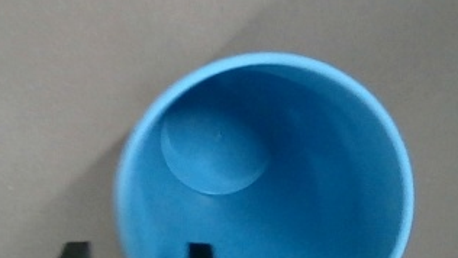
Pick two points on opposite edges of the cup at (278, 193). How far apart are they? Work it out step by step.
Physical span ≈ 8.6 cm
Endpoints: (118, 170), (412, 213)
Span in the image = √((412 − 118)² + (213 − 170)²) = 297 px
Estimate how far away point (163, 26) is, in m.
0.244
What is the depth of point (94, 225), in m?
0.250
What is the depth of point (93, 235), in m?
0.250
